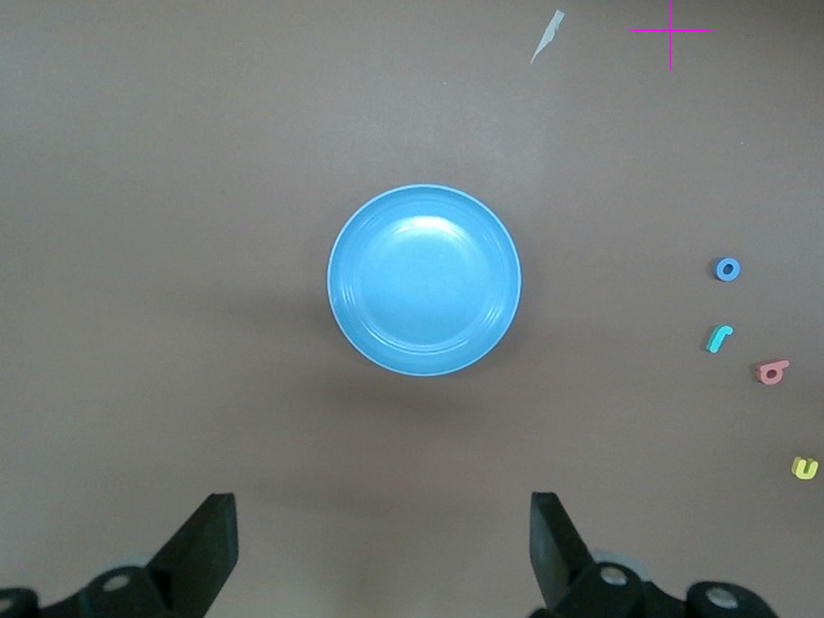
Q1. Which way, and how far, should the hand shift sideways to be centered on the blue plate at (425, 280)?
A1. 0.020 m right.

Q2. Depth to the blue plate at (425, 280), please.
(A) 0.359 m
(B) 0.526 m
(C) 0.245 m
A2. (B)

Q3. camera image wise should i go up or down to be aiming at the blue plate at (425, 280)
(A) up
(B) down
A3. (A)

